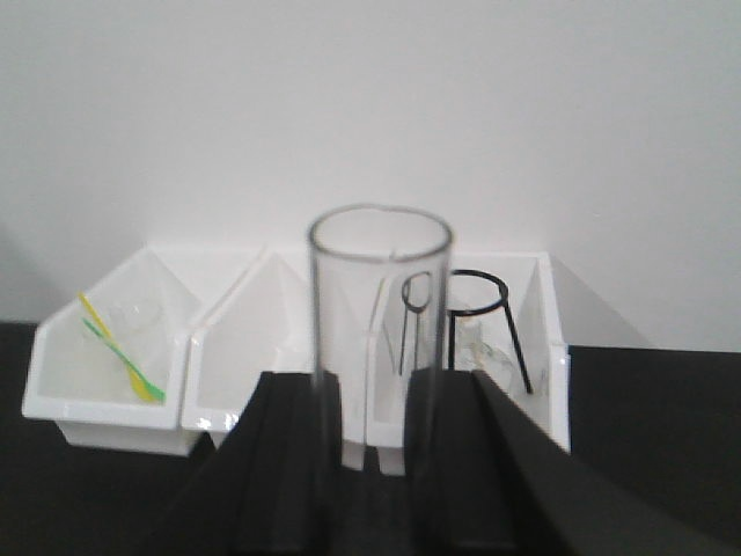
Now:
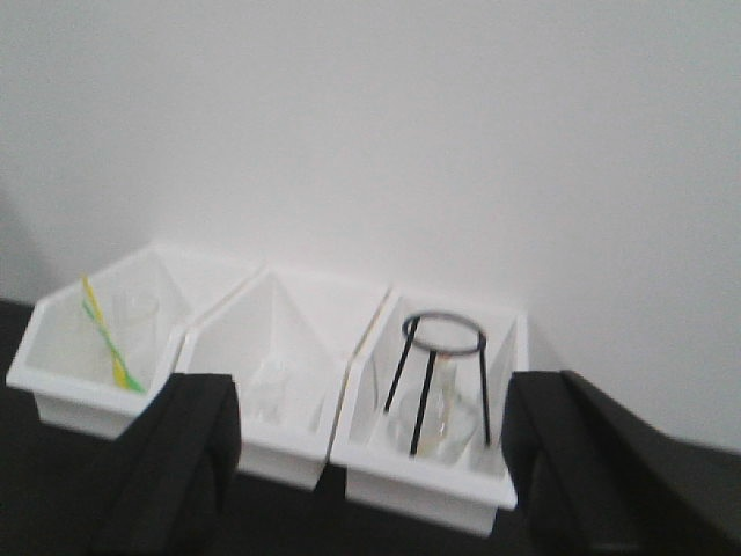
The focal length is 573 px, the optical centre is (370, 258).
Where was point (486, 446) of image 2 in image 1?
[529, 394]
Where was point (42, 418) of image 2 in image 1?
[70, 443]
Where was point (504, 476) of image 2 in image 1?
[548, 433]
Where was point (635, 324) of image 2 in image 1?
[666, 244]
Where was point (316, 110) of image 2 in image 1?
[287, 73]
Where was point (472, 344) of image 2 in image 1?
[494, 299]
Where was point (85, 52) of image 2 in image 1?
[34, 56]
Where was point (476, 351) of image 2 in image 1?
[499, 304]
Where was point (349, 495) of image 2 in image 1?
[389, 473]
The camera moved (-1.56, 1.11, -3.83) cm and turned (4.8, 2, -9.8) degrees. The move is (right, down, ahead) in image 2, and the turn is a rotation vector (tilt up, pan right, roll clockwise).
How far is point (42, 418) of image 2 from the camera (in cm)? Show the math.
In image 1: (70, 443)
Lens distortion: small
Corrected for the turn = (70, 443) rotated by (-4.8, -2, 9.8) degrees = (2, 443)
Disparity in x = 2 − 42 = -40 px
Pixels from centre = 2 − 370 = -368 px
Depth = (focal length × move right − pixels from centre × move ahead) ÷ disparity = (573 × (-1.56) − (-368) × (-3.83)) ÷ (-40) = (-893.88 − 1409.44) ÷ (-40) = -2303.32 ÷ (-40) = 57.6 cm
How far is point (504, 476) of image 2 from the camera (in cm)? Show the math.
In image 1: (548, 433)
Lens distortion: small
Corrected for the turn = (548, 433) rotated by (-4.8, -2, 9.8) degrees = (495, 512)
Disparity in y = 512 − 476 = 36 px
Pixels from centre = 512 − 258 = 254 px
Depth = (focal length × move down − pixels from centre × move ahead) ÷ disparity = (573 × 1.11 − 254 × (-3.83)) ÷ 36 = (636.03 − (-972.82)) ÷ 36 = 1608.85 ÷ 36 = 44.7 cm
